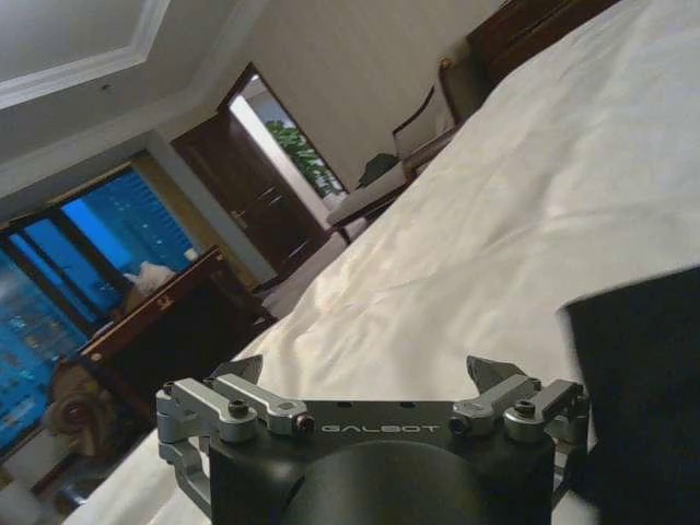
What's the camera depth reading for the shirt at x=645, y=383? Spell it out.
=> Eighteen centimetres.
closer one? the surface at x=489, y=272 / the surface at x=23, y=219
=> The surface at x=489, y=272.
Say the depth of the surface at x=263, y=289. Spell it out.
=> Four hundred ninety centimetres.
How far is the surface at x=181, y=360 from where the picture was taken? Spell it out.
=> Two hundred seventy-three centimetres.
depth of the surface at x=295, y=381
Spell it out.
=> Forty-two centimetres.
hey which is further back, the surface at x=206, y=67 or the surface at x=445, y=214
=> The surface at x=206, y=67.
